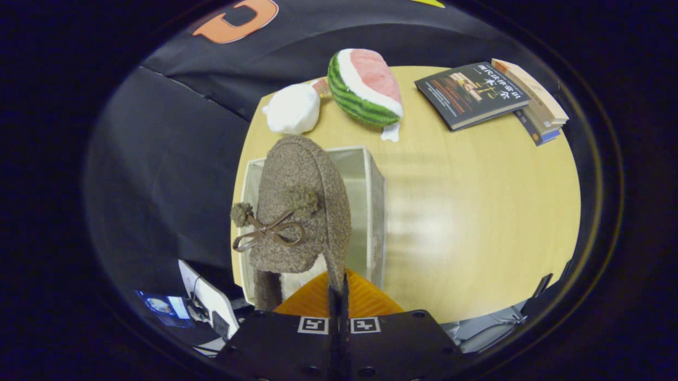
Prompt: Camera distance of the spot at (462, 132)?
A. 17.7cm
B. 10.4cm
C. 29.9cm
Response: C. 29.9cm

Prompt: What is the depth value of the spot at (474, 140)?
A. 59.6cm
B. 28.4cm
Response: B. 28.4cm

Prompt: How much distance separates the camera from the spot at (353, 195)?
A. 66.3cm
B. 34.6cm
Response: B. 34.6cm

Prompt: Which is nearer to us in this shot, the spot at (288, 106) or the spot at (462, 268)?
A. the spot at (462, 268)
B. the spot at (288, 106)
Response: A. the spot at (462, 268)

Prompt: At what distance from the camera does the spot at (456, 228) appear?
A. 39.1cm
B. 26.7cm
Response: B. 26.7cm

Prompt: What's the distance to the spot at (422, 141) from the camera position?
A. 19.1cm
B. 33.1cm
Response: B. 33.1cm

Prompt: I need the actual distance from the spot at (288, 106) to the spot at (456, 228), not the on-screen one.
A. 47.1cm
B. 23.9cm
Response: A. 47.1cm

